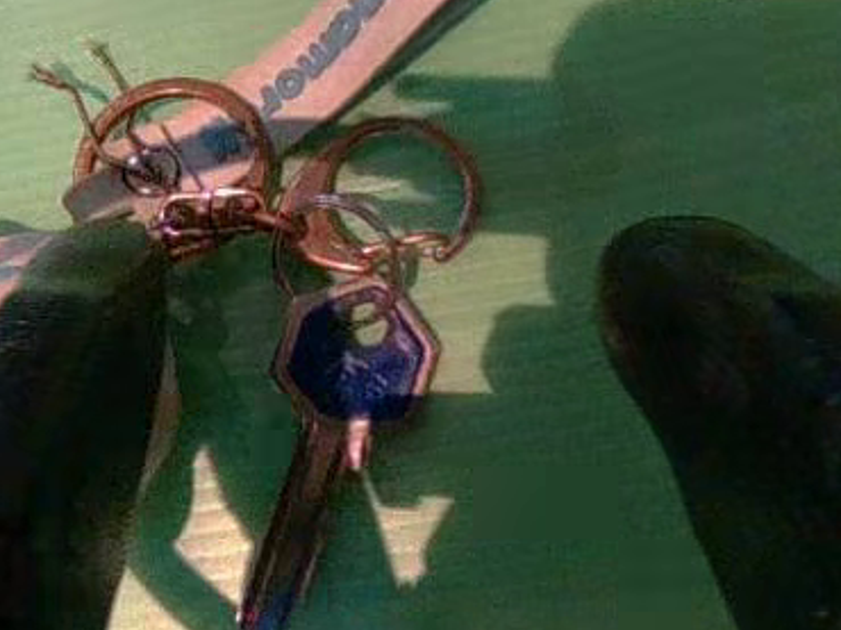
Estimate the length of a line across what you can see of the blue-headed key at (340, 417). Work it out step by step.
True span ≈ 4.2 cm
Edge pixels: (286, 624), (376, 281)
Span in pixels = √((376 - 286)² + (624 - 281)²) = 355 px
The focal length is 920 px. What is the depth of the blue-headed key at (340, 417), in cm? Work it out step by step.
Distance from the camera = focal length · true span / span in pixels = 920 · 4.2 / 355 = 10.9 cm
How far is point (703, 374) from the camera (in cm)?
8.0
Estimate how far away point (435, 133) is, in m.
0.120
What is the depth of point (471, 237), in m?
0.118
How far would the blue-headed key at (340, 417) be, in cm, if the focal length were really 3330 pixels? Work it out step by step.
Distance from the camera = focal length · true span / span in pixels = 3330 · 4.2 / 355 = 39.4 cm
